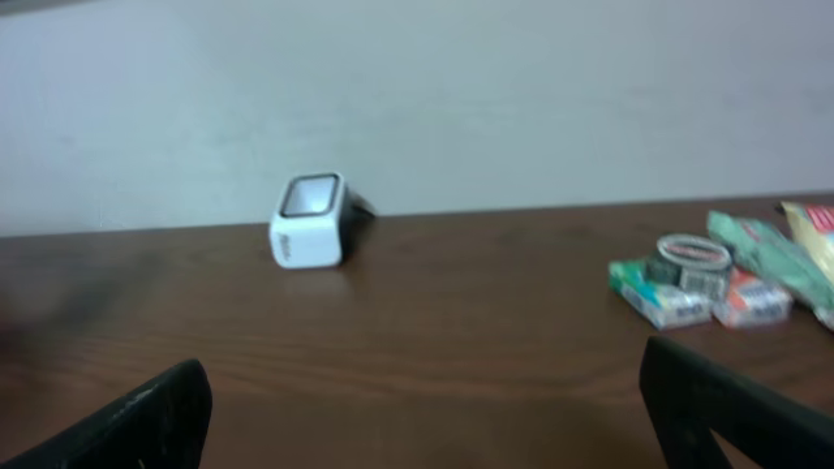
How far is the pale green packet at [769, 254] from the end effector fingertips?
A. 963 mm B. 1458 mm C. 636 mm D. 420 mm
D. 420 mm
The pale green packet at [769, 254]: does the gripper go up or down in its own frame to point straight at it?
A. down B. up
A. down
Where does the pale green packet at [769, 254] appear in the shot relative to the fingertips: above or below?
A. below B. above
B. above
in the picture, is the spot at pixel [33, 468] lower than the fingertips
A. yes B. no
A. yes
